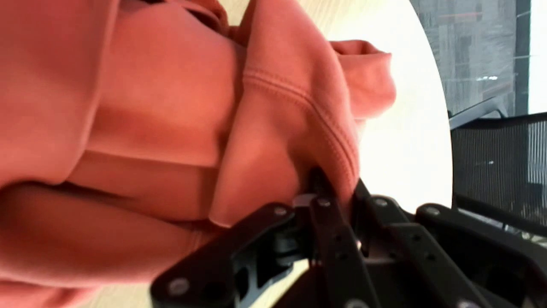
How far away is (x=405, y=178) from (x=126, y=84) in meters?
0.538

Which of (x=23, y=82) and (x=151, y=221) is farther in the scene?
(x=151, y=221)

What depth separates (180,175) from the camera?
15.9 centimetres

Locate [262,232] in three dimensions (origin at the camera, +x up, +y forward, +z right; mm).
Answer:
(-26, 106, -5)

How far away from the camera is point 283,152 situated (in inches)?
5.96

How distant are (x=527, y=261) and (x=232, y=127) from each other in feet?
0.396

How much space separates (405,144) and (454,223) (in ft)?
1.588

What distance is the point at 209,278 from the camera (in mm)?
87

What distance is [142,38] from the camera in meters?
0.135

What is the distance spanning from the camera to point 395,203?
5.05 inches

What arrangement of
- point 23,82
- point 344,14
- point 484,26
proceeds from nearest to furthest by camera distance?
point 23,82
point 344,14
point 484,26

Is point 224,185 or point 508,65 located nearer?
point 224,185

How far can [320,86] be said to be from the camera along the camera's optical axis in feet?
0.473

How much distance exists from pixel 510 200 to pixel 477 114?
0.298 metres

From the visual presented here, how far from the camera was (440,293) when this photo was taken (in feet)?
0.239

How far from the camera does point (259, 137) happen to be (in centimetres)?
15.0

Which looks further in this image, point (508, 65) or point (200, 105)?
point (508, 65)

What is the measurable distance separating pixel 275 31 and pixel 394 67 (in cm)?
43.0

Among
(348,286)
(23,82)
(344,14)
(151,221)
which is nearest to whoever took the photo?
(348,286)

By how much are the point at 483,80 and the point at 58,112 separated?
2566mm

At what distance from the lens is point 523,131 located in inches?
36.81

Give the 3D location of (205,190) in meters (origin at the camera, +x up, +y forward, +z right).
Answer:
(-0.018, 0.162, -0.036)

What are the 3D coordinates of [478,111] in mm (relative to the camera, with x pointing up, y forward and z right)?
(137, 965, 622)
